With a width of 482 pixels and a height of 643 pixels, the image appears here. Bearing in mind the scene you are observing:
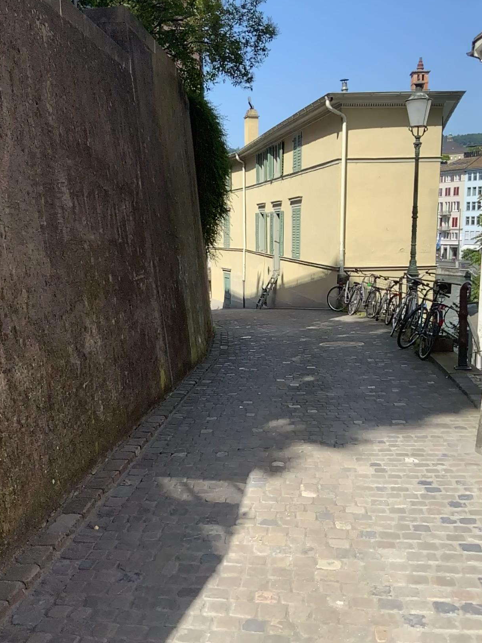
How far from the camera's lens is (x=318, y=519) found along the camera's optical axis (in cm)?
326

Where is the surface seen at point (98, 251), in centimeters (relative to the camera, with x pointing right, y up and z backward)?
(-100, 49, -442)

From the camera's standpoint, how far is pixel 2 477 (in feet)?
9.06

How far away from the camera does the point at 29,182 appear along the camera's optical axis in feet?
11.1

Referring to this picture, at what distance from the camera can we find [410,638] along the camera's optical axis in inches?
89.0

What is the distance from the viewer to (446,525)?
3.15m

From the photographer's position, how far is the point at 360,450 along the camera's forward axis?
4.34 meters

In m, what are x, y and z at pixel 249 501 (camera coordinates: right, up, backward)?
(0.05, -1.00, -3.51)

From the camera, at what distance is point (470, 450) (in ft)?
13.9

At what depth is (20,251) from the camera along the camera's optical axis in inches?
125

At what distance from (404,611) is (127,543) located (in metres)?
1.32

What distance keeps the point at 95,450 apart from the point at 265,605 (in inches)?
75.9

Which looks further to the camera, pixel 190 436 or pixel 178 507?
pixel 190 436

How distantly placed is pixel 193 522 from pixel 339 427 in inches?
78.8

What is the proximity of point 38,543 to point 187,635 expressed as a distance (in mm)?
1041

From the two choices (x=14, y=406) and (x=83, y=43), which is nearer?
(x=14, y=406)

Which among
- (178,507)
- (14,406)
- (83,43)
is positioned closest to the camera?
(14,406)

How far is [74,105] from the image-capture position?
4197 mm

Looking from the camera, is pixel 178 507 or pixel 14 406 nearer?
pixel 14 406

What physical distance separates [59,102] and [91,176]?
2.07 ft

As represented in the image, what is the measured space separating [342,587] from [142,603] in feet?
2.66

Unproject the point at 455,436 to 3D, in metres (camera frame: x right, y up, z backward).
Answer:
(1.55, -0.83, -4.60)

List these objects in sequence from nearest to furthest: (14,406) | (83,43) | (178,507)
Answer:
1. (14,406)
2. (178,507)
3. (83,43)
